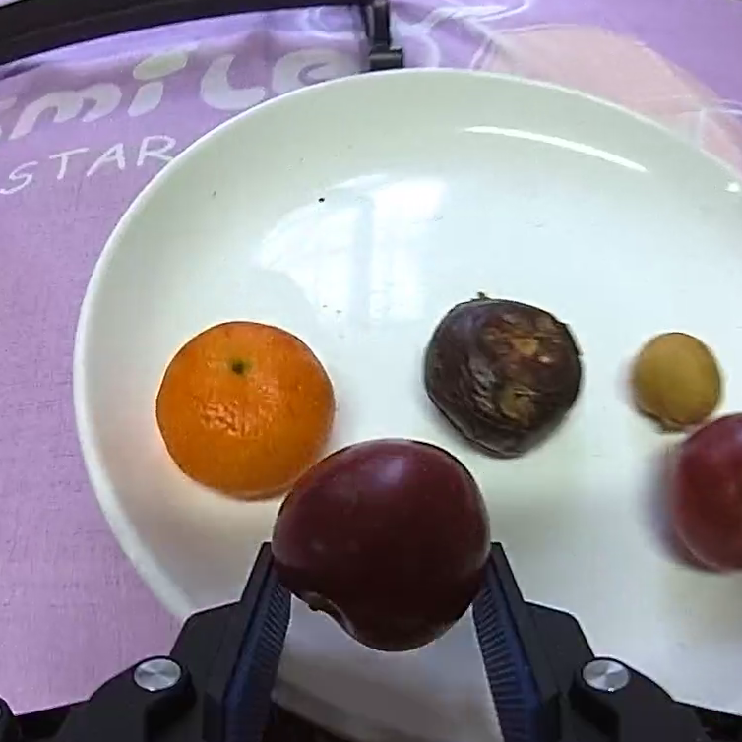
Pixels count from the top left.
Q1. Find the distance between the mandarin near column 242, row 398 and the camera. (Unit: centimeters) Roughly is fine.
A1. 14 cm

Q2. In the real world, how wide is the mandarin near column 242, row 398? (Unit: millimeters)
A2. 42 mm

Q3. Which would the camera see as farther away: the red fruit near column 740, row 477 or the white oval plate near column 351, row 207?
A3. the white oval plate

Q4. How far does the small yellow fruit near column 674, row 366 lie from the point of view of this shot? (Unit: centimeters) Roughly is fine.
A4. 16 cm

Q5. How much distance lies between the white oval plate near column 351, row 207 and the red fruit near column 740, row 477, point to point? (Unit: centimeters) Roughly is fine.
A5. 16 cm

